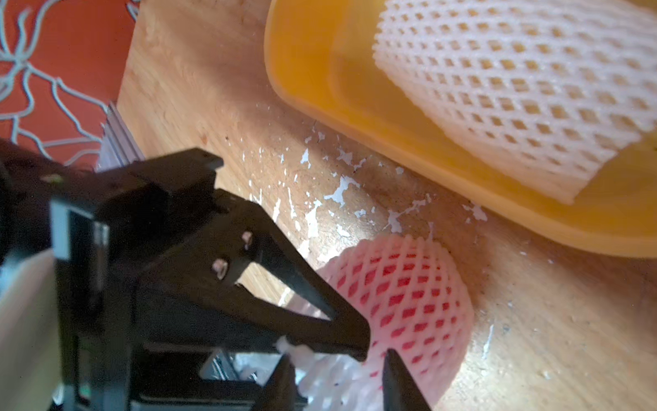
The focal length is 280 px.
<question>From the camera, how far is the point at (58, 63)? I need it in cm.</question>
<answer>It's roughly 53.1cm from the lens.</answer>
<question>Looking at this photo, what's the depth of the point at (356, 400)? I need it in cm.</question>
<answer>The point at (356, 400) sits about 11.8cm away.</answer>
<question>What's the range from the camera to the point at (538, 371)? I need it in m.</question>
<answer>0.145m.</answer>
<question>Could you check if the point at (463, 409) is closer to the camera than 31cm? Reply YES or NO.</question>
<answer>YES</answer>
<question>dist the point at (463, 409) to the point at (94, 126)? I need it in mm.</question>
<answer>Somewhere around 796mm.</answer>
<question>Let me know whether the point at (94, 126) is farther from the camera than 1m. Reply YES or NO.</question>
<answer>NO</answer>
